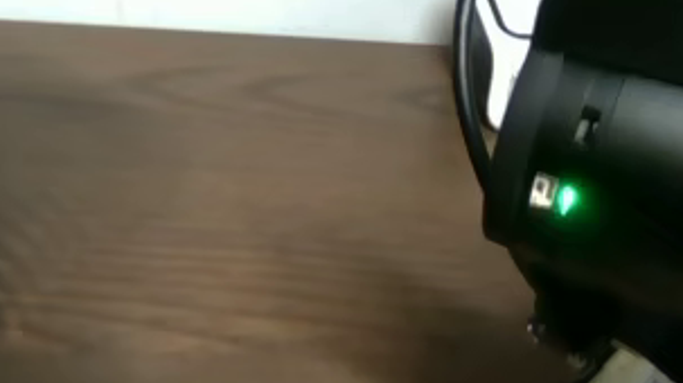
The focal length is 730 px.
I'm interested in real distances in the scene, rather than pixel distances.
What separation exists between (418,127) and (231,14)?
0.600 feet

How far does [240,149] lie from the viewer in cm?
44.8

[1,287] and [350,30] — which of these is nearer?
[1,287]

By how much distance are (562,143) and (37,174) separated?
33.8cm

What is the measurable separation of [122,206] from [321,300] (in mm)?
122

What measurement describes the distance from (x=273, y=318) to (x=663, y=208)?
0.763 feet

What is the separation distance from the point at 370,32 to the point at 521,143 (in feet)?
1.550

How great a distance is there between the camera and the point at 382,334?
34.3cm

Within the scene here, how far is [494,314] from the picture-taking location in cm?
36.4

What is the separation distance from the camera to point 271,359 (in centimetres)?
32.0

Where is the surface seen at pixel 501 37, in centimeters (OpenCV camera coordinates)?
(10.5, -10.2, 48.5)

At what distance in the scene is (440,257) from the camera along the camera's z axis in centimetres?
39.3

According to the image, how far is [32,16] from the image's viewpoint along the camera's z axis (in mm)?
552

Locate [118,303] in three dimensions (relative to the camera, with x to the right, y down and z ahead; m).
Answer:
(-0.102, 0.051, 0.332)

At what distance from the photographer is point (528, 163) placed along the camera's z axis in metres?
0.140

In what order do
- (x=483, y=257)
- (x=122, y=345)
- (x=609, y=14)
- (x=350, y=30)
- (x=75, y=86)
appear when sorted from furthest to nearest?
(x=350, y=30)
(x=75, y=86)
(x=483, y=257)
(x=122, y=345)
(x=609, y=14)

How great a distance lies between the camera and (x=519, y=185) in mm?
142

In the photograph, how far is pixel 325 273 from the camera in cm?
37.0

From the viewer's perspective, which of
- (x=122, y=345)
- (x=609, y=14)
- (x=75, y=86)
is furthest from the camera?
(x=75, y=86)

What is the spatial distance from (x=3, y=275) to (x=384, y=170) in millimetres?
224

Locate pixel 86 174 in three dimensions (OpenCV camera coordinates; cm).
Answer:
(-14.4, -1.0, 40.7)

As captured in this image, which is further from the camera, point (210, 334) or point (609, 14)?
point (210, 334)
